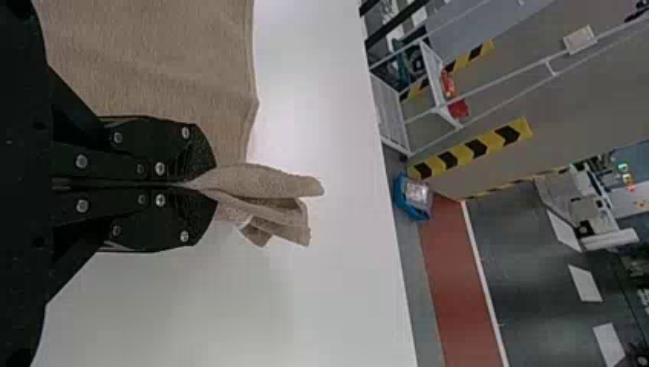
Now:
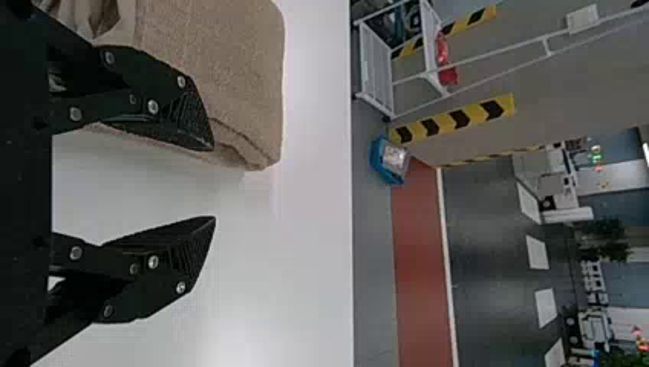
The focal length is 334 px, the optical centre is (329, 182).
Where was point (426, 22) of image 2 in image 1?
[428, 62]
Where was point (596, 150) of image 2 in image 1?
[623, 169]
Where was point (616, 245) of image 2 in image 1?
out of view
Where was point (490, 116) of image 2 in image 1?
[507, 142]
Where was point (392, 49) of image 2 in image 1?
[400, 93]
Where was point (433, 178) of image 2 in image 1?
[459, 211]
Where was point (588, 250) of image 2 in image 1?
[642, 276]
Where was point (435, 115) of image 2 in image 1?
[451, 147]
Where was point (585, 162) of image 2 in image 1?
[615, 183]
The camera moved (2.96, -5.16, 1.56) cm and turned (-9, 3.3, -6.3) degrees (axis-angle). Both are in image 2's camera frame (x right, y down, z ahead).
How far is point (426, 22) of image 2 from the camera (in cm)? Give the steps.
In image 1: (428, 62)
Lens distortion: small
Without the rotation = (428, 62) rotated by (9, -3.3, 6.3) degrees = (430, 13)
Disparity in y = 13 - 22 = -9 px, too small to triangulate
Depth ~ 190.5 cm
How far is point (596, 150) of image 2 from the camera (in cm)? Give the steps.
In image 1: (623, 169)
Lens distortion: small
Without the rotation = (623, 169) rotated by (9, -3.3, 6.3) degrees = (596, 148)
Disparity in y = 148 - 150 = -2 px, too small to triangulate
Depth ~ 1080.9 cm
